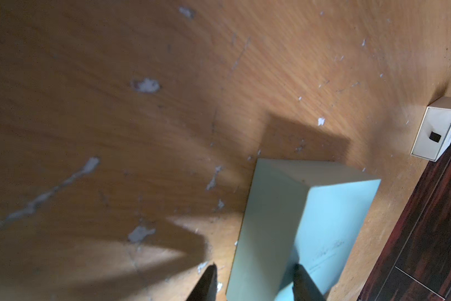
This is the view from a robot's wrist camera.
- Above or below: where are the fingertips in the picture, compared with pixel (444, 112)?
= below
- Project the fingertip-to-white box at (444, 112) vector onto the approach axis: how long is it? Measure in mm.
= 225
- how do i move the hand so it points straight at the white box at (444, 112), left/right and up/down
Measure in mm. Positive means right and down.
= [+299, -30]
